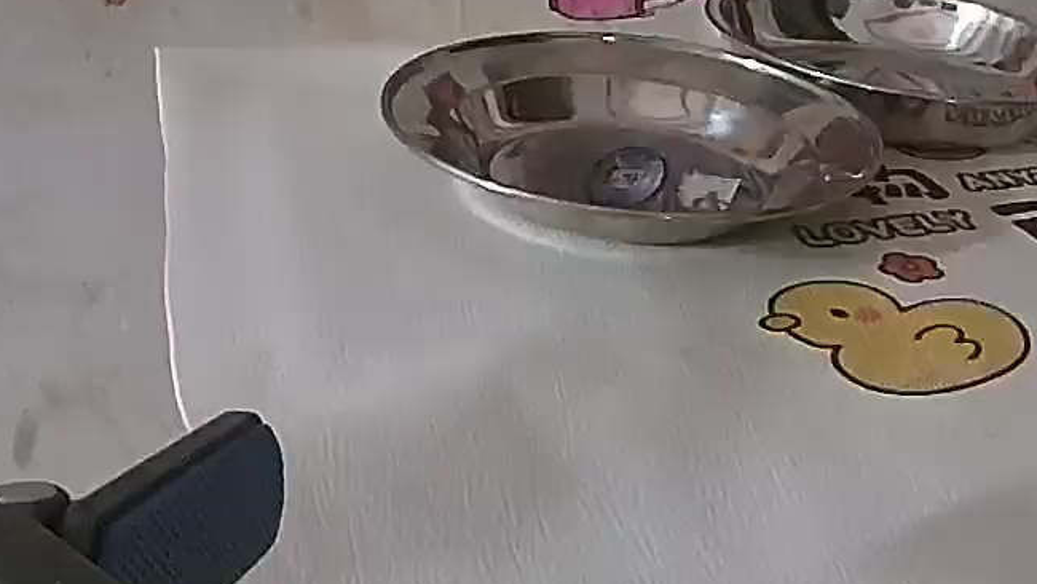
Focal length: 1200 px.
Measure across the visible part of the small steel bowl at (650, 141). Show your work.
Physical span ≈ 15.3 cm
Edge pixels: (381, 106), (876, 171)
Apparent span = sqrt((876 - 381)^2 + (171 - 106)^2) = 499 px
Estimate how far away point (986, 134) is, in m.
0.435
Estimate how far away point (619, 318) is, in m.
0.304
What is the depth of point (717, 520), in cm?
23.2
